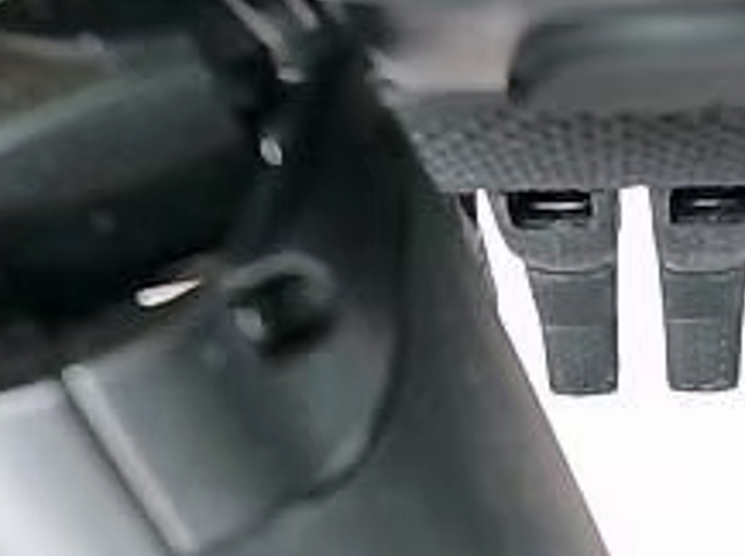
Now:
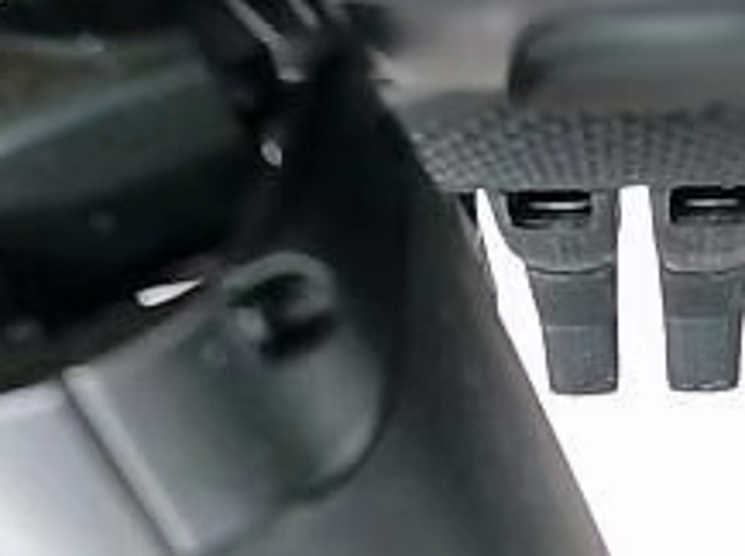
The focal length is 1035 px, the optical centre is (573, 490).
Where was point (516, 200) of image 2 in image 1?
on the gripper
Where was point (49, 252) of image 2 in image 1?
on the gripper
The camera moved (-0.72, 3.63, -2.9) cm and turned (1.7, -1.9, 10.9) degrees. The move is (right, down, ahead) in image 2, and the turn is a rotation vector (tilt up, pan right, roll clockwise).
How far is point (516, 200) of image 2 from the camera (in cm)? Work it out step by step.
Match in image 1: it moves with the camera, so can't triangulate
Estimated depth ≈ 12.7 cm
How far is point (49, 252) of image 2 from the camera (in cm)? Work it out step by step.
Match in image 1: it moves with the camera, so can't triangulate
Estimated depth ≈ 5.3 cm
